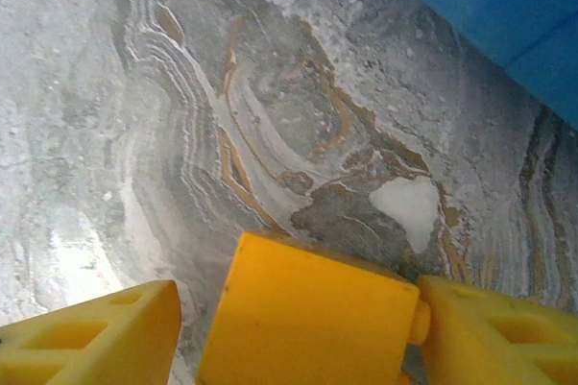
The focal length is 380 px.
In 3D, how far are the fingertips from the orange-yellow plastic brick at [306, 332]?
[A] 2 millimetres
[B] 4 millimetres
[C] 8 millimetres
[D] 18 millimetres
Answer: [D] 18 millimetres
